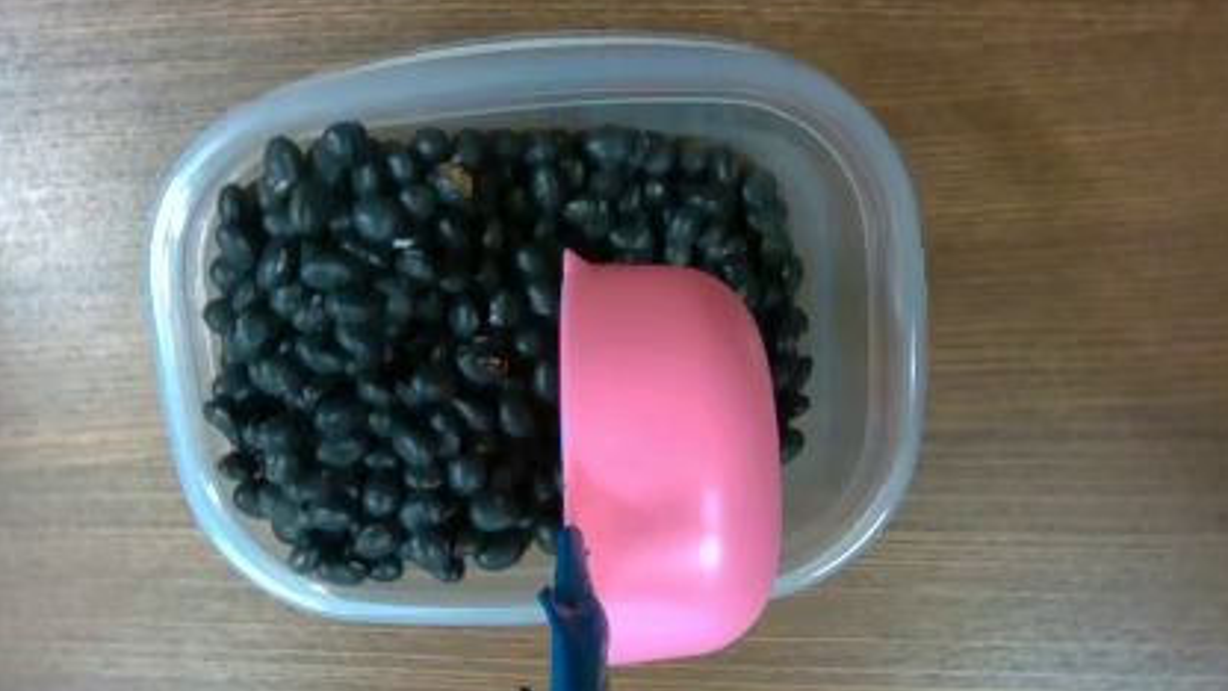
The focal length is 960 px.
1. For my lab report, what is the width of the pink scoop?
3.4 centimeters
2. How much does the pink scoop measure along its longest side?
6.5 centimeters
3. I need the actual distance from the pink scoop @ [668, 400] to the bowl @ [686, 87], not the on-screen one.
7.3 centimeters
